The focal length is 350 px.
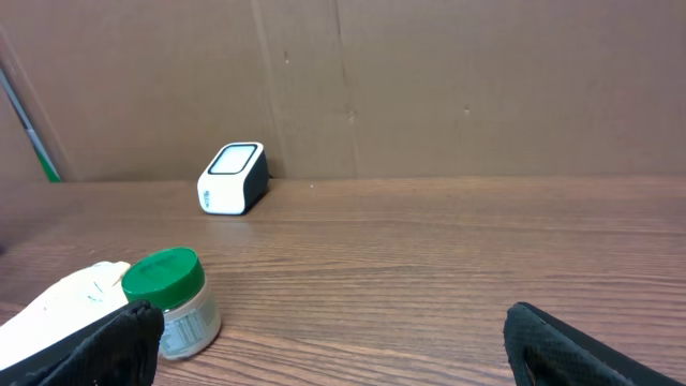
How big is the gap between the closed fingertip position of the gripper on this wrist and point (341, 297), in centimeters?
28.7

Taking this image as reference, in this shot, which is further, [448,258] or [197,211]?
[197,211]

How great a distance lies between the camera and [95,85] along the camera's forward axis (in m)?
0.753

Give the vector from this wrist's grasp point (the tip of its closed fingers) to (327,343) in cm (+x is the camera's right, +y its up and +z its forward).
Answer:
(-1.1, -10.5, 22.4)

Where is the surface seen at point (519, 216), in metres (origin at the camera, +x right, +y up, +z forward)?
(0.244, -0.033, 0.471)

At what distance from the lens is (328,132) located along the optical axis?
642 millimetres

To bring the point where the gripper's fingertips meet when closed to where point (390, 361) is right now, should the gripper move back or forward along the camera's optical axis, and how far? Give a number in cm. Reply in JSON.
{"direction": "forward", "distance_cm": 19.8}

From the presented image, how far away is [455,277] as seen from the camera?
377mm

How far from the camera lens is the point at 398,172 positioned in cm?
63.9

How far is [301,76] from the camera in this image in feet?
1.998

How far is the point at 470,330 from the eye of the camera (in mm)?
311

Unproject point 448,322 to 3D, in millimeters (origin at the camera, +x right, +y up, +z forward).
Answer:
(101, -122, 323)

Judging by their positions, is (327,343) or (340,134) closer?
(327,343)

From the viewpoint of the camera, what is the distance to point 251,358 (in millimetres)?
313

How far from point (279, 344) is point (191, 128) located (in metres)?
0.549

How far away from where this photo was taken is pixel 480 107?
1.813ft

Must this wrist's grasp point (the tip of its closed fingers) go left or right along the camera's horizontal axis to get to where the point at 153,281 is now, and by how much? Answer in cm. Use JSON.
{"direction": "left", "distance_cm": 16.0}

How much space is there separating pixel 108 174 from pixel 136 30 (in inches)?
15.16

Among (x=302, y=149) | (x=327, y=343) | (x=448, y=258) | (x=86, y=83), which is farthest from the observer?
(x=86, y=83)

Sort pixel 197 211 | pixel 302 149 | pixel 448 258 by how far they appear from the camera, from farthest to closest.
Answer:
pixel 302 149
pixel 197 211
pixel 448 258

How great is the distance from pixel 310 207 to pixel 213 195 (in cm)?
16.1

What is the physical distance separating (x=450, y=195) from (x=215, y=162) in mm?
401

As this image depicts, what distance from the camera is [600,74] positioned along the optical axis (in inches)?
19.25

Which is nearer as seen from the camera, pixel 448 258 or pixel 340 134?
pixel 448 258

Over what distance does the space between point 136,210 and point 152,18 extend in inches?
14.18

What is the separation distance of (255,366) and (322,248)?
182 mm

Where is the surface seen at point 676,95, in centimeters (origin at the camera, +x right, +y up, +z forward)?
(46.6, 13.2, 47.7)
